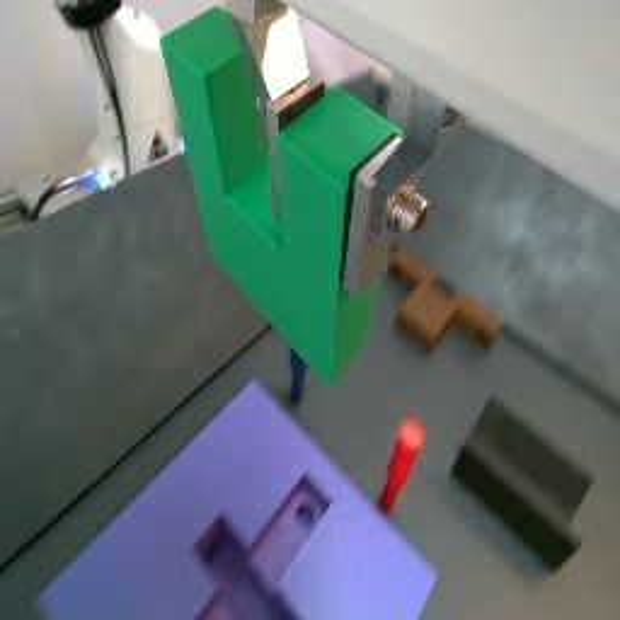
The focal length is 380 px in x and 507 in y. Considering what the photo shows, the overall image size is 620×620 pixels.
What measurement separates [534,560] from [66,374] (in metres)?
0.505

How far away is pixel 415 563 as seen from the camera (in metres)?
0.328

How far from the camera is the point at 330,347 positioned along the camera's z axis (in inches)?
6.56

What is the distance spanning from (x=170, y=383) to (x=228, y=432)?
0.108 m

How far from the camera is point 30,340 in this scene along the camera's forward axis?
37.1 centimetres

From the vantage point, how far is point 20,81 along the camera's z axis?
69.0 cm

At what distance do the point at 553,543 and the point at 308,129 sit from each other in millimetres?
411

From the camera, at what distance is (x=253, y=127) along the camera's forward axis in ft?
0.559

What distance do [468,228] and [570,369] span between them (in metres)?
0.214

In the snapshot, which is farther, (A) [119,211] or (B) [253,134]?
(A) [119,211]

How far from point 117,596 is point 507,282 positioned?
0.583 m

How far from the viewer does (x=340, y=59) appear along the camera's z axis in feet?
2.542

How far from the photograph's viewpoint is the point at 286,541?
35.1 cm

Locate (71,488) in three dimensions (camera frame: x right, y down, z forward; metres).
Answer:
(-0.236, 0.134, 0.384)

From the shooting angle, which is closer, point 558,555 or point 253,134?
point 253,134

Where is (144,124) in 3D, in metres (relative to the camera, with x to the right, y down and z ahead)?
(-0.229, -0.204, 0.543)

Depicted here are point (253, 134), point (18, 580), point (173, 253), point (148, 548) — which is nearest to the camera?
point (253, 134)

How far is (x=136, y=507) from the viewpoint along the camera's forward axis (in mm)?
337

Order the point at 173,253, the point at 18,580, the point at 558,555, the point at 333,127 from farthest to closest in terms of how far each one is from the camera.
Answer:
the point at 173,253 → the point at 558,555 → the point at 18,580 → the point at 333,127

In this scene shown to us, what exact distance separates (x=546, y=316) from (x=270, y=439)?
438 millimetres

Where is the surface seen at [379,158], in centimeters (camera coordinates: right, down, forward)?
(2.3, -3.5, 11.4)

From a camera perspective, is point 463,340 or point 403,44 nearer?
point 403,44

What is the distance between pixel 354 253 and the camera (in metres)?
0.126
